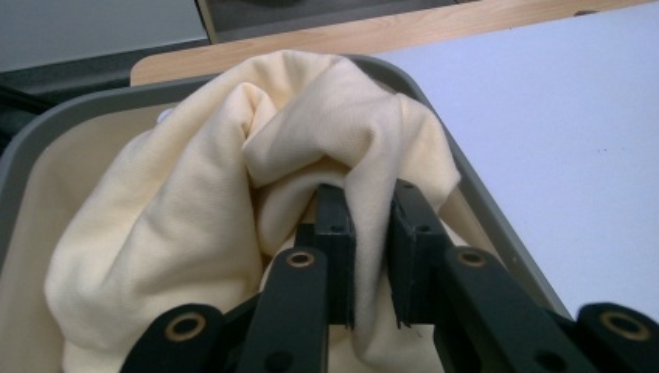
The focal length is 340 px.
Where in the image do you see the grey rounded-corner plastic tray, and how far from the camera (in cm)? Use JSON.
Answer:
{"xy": [70, 117], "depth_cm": 16.3}

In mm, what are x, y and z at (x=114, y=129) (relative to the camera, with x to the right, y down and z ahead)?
(-113, -30, 175)

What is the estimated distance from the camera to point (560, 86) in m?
0.32

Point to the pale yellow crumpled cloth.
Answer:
(233, 202)

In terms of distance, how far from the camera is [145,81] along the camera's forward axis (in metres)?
0.34

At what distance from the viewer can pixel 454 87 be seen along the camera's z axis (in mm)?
314

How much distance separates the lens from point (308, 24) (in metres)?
1.47

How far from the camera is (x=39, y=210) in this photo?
0.481 ft

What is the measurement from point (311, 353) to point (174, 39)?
1.45m

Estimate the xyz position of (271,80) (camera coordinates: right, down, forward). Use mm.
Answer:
(-22, -40, 126)

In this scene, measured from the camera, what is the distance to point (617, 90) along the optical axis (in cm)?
31.4

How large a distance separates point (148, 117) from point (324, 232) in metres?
0.15

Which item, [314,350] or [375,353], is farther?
[375,353]

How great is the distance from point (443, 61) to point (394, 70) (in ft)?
0.60

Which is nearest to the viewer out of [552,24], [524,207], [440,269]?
[440,269]

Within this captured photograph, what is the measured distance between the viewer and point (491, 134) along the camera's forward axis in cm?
28.1

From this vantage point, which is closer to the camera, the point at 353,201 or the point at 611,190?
the point at 353,201

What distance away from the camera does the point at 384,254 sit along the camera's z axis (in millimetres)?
91

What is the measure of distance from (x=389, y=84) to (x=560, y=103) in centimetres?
21.1
